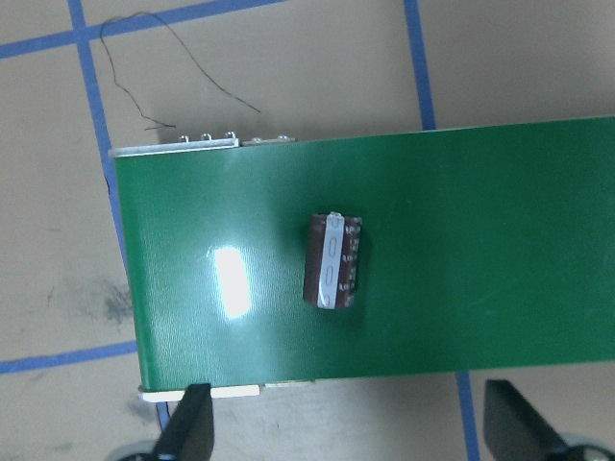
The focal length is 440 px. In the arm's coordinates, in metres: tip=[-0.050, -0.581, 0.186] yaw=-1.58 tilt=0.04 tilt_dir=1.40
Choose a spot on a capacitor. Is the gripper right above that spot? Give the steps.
Capacitor: at (330, 279)
Going straight down, the gripper lands at: (337, 306)
Offset right in the image: about -0.004 m
Offset up in the image: about 0.021 m
Image right, in the arm's axes = (cos(yaw), sin(yaw)) = (cos(-1.58), sin(-1.58)) = (-0.009, -1.000)
Image up, in the arm's axes = (-sin(yaw), cos(yaw)) = (1.000, -0.009)
Move = offset right * image right + offset up * image up = -0.004 * (-0.009, -1.000) + 0.021 * (1.000, -0.009) = (0.021, 0.004) m
Goal = tip + move = (-0.050, -0.581) + (0.021, 0.004) = (-0.029, -0.577) m
Length of the move = sqrt(0.021^2 + 0.004^2) = 0.021 m
Lined up (within 0.02 m)? 0.021 >= 0.02, so no
